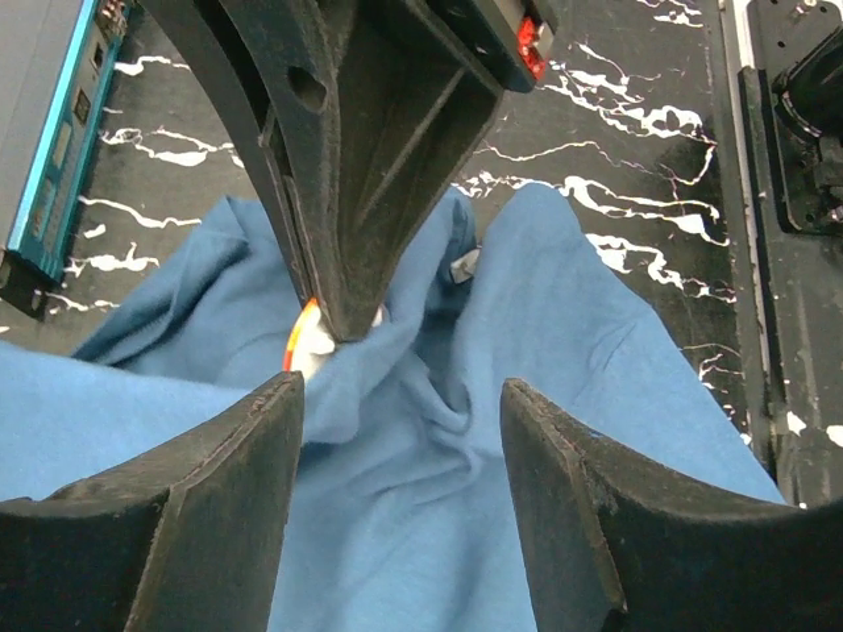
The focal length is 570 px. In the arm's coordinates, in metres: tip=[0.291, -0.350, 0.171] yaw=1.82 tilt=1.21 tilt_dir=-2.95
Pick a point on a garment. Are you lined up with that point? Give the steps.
Garment: at (401, 545)
Going straight down, the gripper lands at: (366, 445)
Error right in the image ≈ 0.019 m
Error up in the image ≈ -0.046 m
Image right, in the arm's axes = (cos(yaw), sin(yaw)) = (cos(1.82), sin(1.82)) = (-0.247, 0.969)
Image up, in the arm's axes = (-sin(yaw), cos(yaw)) = (-0.969, -0.247)
Move = error right × image right + error up × image up = 0.019 × (-0.247, 0.969) + (-0.046) × (-0.969, -0.247) = (0.040, 0.030) m
Goal = tip + move = (0.291, -0.350) + (0.040, 0.030) = (0.331, -0.320) m
Length of the move = √(0.040² + 0.030²) = 0.050 m
Lined up (within 0.02 m)? 0.050 ≥ 0.02, so no
